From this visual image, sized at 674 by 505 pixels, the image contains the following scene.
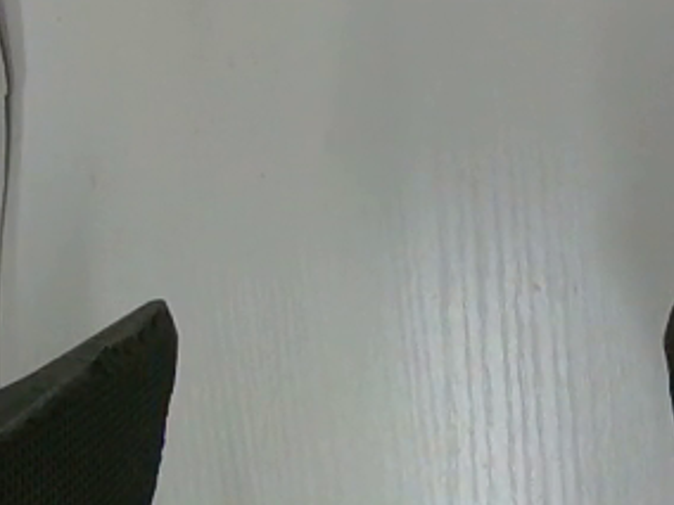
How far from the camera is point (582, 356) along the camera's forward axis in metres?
0.239

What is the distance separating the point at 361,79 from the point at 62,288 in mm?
132

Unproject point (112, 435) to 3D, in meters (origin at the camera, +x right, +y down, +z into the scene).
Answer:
(-0.028, 0.023, 0.123)

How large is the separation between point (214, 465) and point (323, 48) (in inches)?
5.26

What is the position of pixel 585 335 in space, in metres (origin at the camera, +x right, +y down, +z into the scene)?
(0.065, 0.021, 0.239)

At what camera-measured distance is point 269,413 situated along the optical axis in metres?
0.288

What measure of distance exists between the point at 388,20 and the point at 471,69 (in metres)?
0.030

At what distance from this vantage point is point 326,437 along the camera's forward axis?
0.914 feet

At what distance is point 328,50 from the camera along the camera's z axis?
27.1 cm

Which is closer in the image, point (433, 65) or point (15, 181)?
point (433, 65)

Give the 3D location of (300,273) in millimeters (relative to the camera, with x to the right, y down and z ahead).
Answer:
(-10, 6, 280)

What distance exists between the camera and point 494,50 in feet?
0.808

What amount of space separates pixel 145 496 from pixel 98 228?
0.194 m

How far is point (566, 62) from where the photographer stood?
0.237m

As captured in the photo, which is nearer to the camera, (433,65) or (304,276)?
(433,65)

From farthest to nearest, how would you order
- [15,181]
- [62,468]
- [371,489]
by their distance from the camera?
[15,181]
[371,489]
[62,468]

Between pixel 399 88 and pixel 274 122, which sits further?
pixel 274 122

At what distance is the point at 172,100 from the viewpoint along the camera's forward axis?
30.0cm

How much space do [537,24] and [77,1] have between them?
0.532ft

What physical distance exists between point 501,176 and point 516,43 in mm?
36

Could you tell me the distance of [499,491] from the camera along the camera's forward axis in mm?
253

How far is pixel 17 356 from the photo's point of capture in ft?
1.116

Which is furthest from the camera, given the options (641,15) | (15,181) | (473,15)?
(15,181)
